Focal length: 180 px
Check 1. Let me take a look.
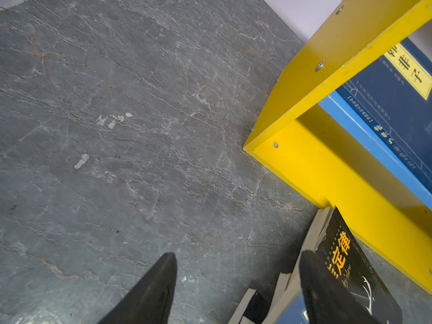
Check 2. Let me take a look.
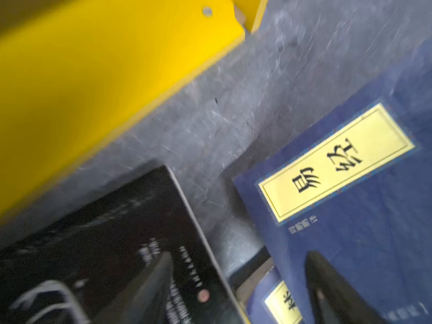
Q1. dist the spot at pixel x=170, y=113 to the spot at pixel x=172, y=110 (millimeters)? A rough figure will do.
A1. 3 mm

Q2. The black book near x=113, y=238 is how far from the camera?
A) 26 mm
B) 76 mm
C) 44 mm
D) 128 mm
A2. D)

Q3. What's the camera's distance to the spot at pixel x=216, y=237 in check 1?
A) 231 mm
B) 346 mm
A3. A)

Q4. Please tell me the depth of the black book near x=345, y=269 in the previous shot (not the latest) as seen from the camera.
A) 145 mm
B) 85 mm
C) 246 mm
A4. C)

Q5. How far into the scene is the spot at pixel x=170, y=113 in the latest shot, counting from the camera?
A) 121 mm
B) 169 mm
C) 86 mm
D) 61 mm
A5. B)

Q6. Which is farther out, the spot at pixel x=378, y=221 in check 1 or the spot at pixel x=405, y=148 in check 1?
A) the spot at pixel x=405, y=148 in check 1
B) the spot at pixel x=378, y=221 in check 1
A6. B)

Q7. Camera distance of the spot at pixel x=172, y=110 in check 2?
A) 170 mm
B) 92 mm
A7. A)

